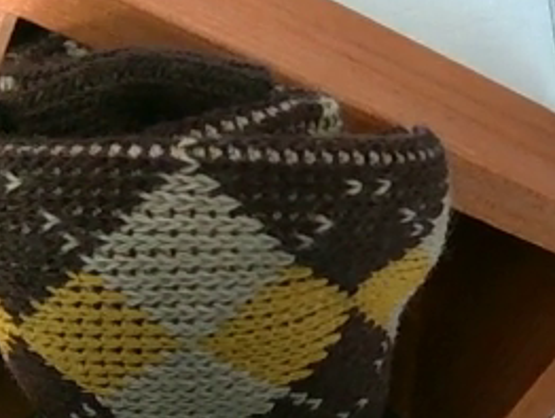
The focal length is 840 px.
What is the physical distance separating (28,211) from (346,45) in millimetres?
57

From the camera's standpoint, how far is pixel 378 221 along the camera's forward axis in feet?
0.244

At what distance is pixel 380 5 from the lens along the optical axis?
13.6 cm

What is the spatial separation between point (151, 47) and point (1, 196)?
0.088 feet

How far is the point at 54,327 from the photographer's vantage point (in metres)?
0.076

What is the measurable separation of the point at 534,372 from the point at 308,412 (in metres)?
0.046

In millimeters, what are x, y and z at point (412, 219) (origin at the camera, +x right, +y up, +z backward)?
(12, -1, -76)

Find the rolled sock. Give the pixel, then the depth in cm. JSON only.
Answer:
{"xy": [176, 312], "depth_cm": 7.4}

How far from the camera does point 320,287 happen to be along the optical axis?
7.5 centimetres

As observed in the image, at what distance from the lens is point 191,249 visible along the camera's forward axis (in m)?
0.071

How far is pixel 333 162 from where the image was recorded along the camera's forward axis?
7.1cm

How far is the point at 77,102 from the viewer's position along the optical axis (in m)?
0.082

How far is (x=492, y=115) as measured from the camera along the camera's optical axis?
4.72 inches

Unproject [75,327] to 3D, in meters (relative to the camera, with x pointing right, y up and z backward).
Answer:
(-0.019, -0.011, -0.075)
